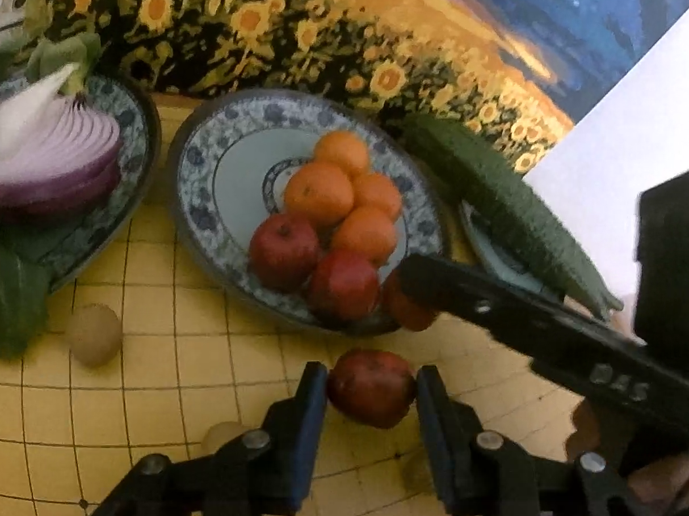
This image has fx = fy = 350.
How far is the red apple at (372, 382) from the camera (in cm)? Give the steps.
Physical span: about 2.7 cm
Edges: (359, 422), (383, 351)
Span in the image = sqrt((383 - 359)^2 + (422 - 351)^2) = 75 px
Distance from the camera = focal length * physical span / span in the image = 350 * 2.7 / 75 = 12.6 cm
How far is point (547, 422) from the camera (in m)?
0.229
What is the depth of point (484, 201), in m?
0.247
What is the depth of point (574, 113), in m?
0.288
